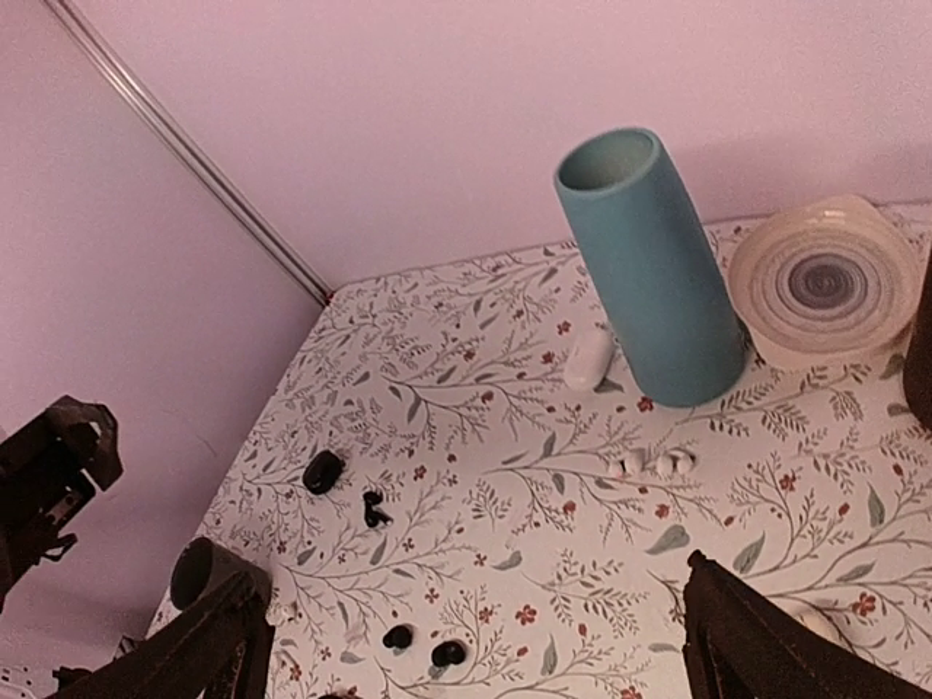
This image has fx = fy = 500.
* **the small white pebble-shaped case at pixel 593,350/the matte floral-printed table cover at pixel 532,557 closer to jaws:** The matte floral-printed table cover.
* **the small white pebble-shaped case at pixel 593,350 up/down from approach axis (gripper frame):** 11 centimetres down.
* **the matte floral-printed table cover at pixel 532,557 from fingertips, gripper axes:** 5 centimetres right; 22 centimetres down; 20 centimetres forward.
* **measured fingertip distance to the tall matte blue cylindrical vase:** 24 centimetres.
